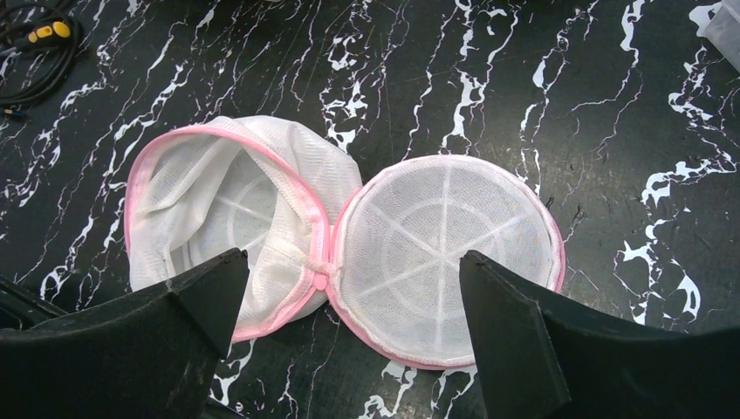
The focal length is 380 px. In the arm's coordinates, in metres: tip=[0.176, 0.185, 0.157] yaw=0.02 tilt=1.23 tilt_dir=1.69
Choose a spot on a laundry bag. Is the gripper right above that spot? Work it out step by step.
Laundry bag: at (243, 183)
Where the gripper would land: (408, 298)
Error right in the picture ≈ -0.138 m
Error up in the picture ≈ 0.104 m
Picture right, in the arm's axes = (cos(yaw), sin(yaw)) = (cos(0.02), sin(0.02)) = (1.000, 0.020)
Picture up, in the arm's axes = (-sin(yaw), cos(yaw)) = (-0.020, 1.000)
Move = error right × picture right + error up × picture up = -0.138 × (1.000, 0.020) + 0.104 × (-0.020, 1.000) = (-0.140, 0.101) m
Target = tip + move = (0.176, 0.185) + (-0.140, 0.101) = (0.036, 0.286) m
Distance to move = √((-0.140)² + 0.101²) = 0.173 m
Lined up (within 0.02 m)? 0.173 ≥ 0.02, so no
